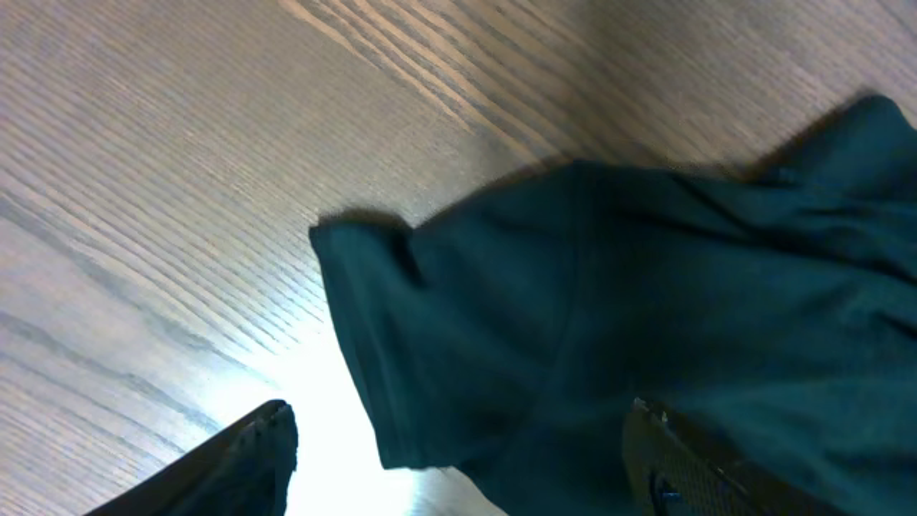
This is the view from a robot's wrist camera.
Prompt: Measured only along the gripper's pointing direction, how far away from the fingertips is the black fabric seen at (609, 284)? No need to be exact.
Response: It's 0.17m.

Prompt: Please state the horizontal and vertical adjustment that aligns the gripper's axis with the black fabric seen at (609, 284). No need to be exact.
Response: Move 0.09m to the right and 0.06m down.

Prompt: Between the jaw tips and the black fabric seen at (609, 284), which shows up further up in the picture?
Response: The black fabric seen at (609, 284) is further up in the picture.

